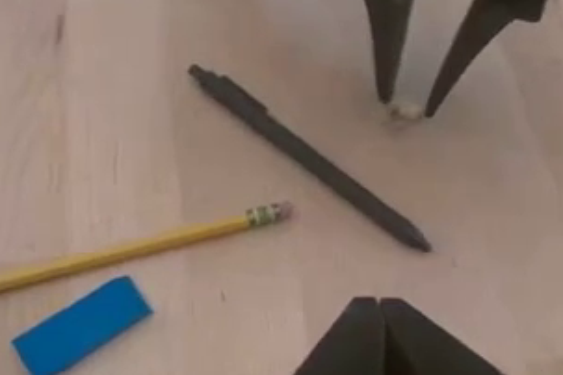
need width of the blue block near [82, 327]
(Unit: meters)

0.021

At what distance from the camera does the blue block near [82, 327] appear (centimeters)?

23.4

